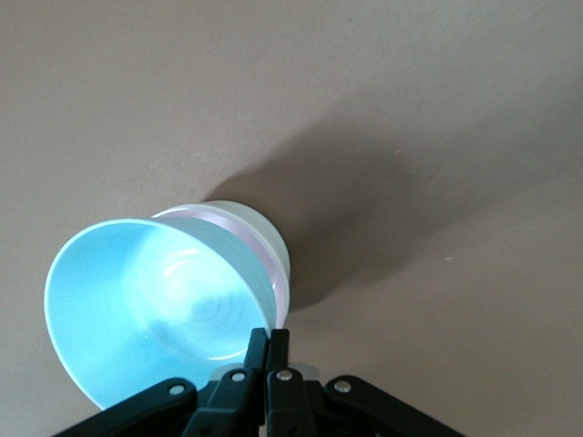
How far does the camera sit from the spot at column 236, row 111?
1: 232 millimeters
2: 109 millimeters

1

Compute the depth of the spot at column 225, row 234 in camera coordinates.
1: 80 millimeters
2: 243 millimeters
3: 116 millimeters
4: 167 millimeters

4

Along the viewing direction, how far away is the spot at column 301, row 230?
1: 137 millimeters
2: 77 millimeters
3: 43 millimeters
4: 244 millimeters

4

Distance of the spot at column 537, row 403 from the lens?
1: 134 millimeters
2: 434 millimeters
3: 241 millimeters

3

